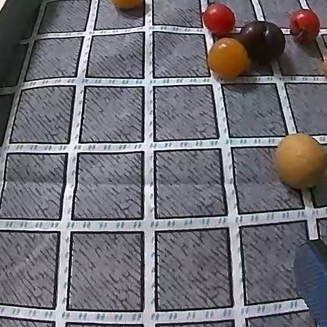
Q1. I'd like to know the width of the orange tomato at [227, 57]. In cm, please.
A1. around 2.3 cm

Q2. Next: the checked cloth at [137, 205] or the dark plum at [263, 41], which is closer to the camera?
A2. the checked cloth

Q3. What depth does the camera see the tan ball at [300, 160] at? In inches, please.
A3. around 6.3 in

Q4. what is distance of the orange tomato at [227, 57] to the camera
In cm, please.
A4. around 19.9 cm

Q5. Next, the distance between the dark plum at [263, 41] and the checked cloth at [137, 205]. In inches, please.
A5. around 4.6 in

